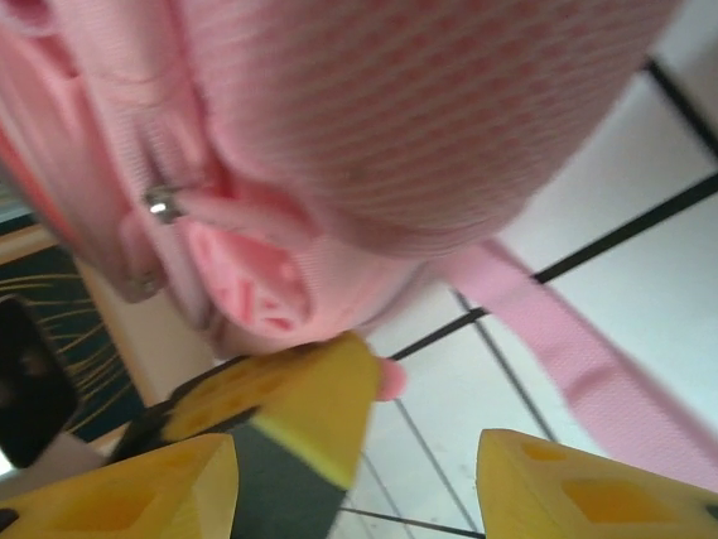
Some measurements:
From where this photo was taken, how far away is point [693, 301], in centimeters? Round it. The camera is 12 centimeters from point [693, 301].
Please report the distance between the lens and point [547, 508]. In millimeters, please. About 63 millimeters from the camera.
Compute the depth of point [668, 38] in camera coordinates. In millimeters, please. Roughly 99 millimeters.
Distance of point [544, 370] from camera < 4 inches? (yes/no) No.
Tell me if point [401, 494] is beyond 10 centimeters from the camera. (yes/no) Yes.
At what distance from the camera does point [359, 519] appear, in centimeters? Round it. About 43 centimeters from the camera.
